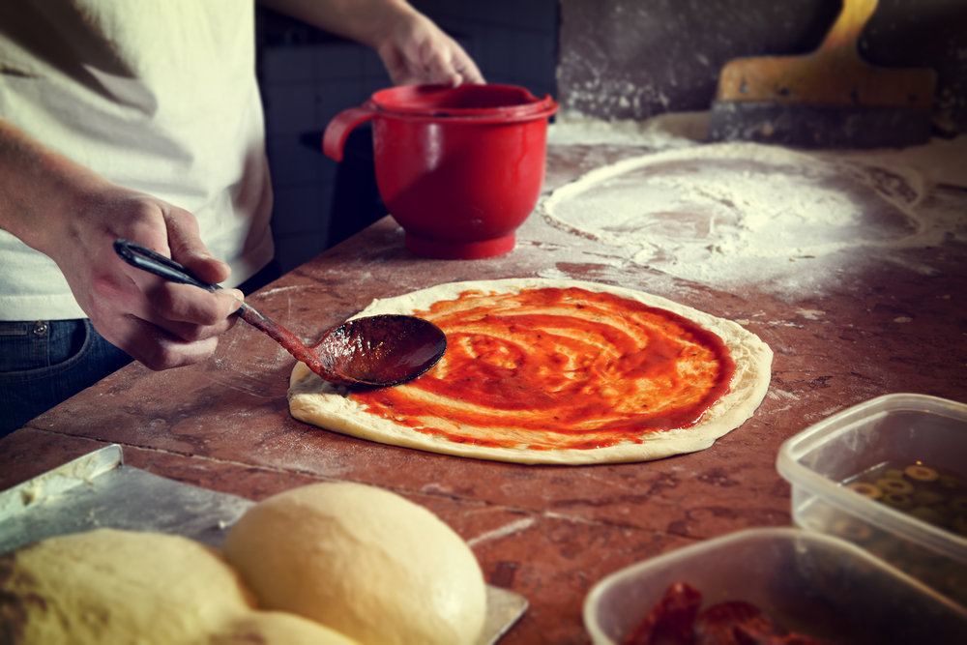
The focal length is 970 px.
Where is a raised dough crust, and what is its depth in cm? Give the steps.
Location: (659, 444)
Opposite edges: (288, 394), (768, 382)
Apparent size = √((768 - 288)² + (394 - 382)²) = 480 px
Physical size ≈ 29.4 cm
Distance from the camera = focal length · physical size / apparent size = 970 · 29.4 / 480 = 59.4 cm
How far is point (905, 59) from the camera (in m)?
1.151
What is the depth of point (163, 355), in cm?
58.4
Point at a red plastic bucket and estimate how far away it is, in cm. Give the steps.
Location: (454, 162)
Opposite edges: (331, 122), (540, 191)
Apparent size = √((540 - 331)² + (191 - 122)²) = 220 px
Physical size ≈ 17.9 cm
Distance from the camera = focal length · physical size / apparent size = 970 · 17.9 / 220 = 78.9 cm
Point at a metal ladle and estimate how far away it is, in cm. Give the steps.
Location: (340, 344)
Opposite edges: (114, 249), (427, 367)
Apparent size = √((427 - 114)² + (367 - 249)²) = 335 px
Physical size ≈ 22.4 cm
Distance from the camera = focal length · physical size / apparent size = 970 · 22.4 / 335 = 64.9 cm
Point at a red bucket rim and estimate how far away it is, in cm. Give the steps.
Location: (463, 102)
Opposite edges: (370, 100), (556, 105)
Apparent size = √((556 - 370)² + (105 - 100)²) = 186 px
Physical size ≈ 16.3 cm
Distance from the camera = focal length · physical size / apparent size = 970 · 16.3 / 186 = 85.0 cm
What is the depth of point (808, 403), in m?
0.613
